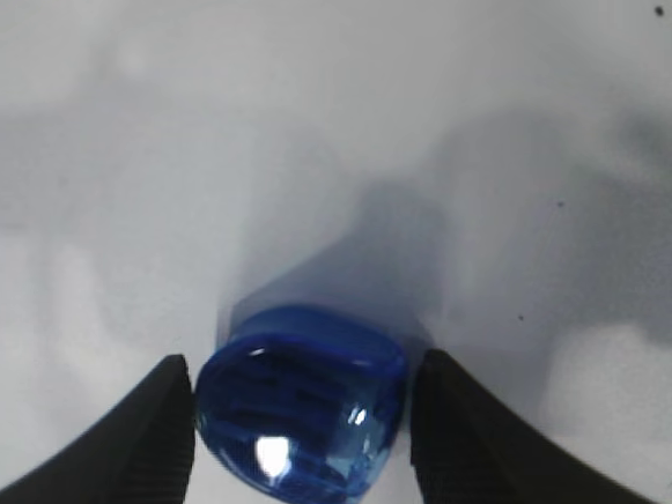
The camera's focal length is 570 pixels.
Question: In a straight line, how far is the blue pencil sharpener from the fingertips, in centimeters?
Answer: 1.3 cm

